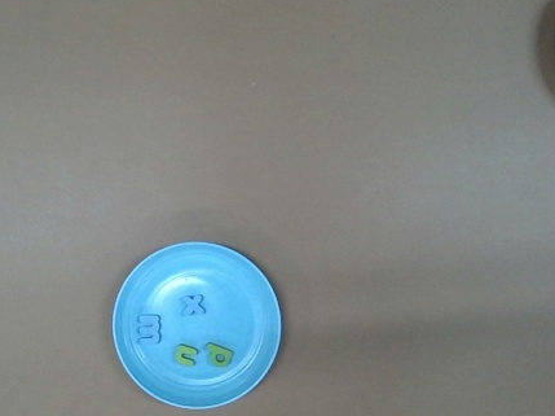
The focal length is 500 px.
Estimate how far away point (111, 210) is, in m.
0.616
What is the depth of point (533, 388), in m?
0.610
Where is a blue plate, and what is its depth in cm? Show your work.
Position in the image: (245, 287)
Endpoints: (113, 325), (281, 325)
Size in pixels = 281 − 113 = 168 px
Real size ≈ 20.1 cm
Depth = focal length × real size / size in pixels = 500 × 20.1 / 168 = 59.8 cm
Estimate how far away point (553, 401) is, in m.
0.610
